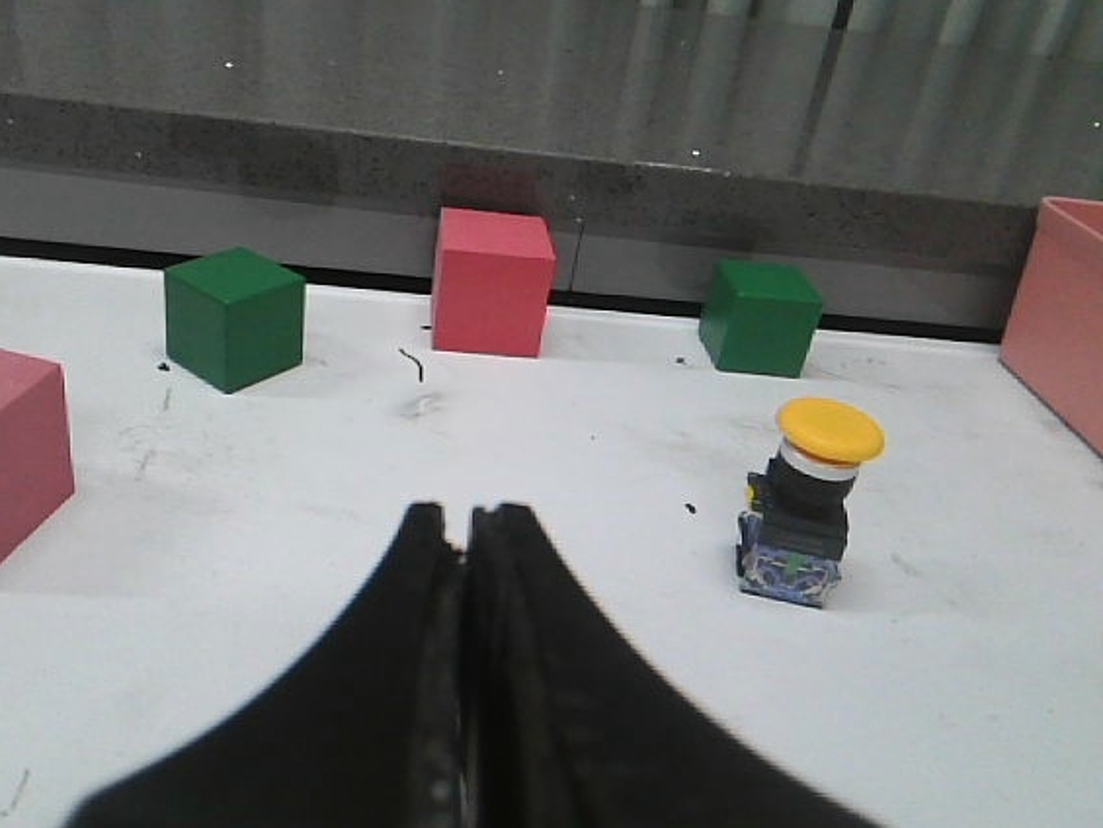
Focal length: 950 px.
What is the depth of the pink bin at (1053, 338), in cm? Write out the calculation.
Real span ≈ 11.8 cm
Opposite edges: (1051, 198), (1051, 407)
Span in the image = 407 - 198 = 209 px
Distance from the camera = focal length × real span / span in the image = 950 × 11.8 / 209 = 53.6 cm
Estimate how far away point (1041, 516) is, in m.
0.45
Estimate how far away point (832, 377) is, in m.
0.55
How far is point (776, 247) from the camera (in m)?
0.58
